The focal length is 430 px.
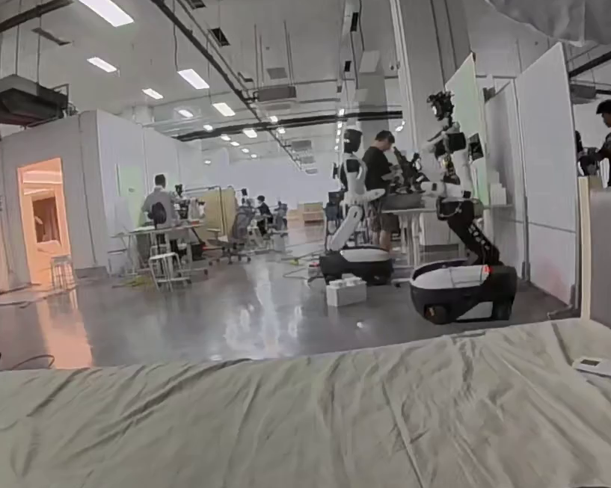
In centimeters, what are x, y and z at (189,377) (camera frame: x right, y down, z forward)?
(-26.5, 29.9, 90.5)

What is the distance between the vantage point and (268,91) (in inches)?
292.04

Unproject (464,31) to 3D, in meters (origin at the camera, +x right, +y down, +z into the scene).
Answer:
(2.300, -3.179, 5.532)

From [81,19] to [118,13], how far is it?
233.5 cm

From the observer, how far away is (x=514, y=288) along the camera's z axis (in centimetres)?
254.1

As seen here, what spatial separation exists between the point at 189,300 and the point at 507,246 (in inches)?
128.27

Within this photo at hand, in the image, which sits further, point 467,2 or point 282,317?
point 467,2

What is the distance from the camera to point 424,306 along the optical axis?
8.883ft

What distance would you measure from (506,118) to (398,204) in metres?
1.309

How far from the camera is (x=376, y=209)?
4.121m

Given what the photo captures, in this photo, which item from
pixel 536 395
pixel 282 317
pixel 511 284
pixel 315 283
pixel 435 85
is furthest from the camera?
pixel 435 85

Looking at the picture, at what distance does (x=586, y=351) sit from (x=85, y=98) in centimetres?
827.4

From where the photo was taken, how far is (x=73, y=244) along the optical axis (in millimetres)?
6624

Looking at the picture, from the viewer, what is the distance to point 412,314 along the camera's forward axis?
9.752ft

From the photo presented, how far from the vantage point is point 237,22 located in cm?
702.6

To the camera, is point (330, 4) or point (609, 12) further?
point (330, 4)

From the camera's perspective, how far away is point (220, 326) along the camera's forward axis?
11.086ft

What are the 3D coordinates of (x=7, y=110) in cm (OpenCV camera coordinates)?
(-479.0, -229.2, 563.8)

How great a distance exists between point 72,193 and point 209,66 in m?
3.305

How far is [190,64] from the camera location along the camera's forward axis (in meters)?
7.151

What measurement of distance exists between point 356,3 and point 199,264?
16.234ft

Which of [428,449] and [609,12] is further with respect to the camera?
[609,12]

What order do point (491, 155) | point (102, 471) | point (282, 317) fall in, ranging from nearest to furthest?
point (102, 471) → point (282, 317) → point (491, 155)
